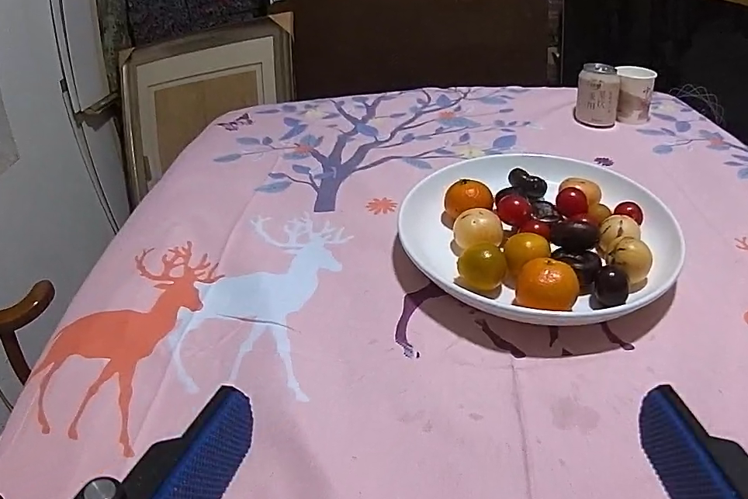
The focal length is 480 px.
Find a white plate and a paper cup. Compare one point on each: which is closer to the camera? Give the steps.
White plate: pixel (423, 233), depth ≈ 43.2 cm
Paper cup: pixel (635, 78), depth ≈ 66.1 cm
Comparison: 43.2 < 66.1
Closer to the camera: white plate
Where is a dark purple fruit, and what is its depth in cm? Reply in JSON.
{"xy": [574, 236], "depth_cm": 38.1}
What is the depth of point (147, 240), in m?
0.438
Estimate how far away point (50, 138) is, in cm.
106.5
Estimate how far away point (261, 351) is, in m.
0.331
